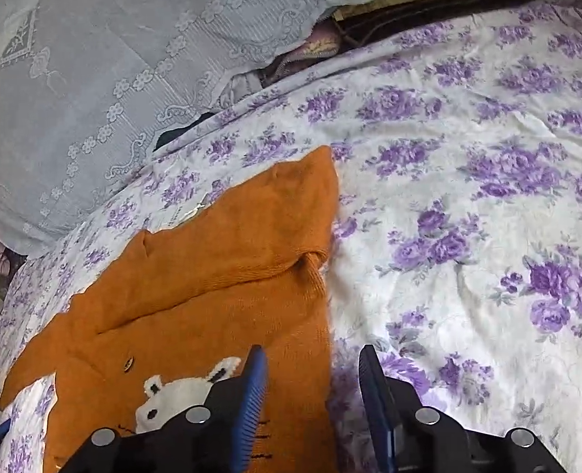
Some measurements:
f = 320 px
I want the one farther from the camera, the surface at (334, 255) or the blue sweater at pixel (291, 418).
Not found.
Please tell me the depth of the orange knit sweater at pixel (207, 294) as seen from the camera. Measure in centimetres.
21
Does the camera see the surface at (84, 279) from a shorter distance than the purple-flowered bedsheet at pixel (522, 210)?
No.
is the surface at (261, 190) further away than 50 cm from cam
No.
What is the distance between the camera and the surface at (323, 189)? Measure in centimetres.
24
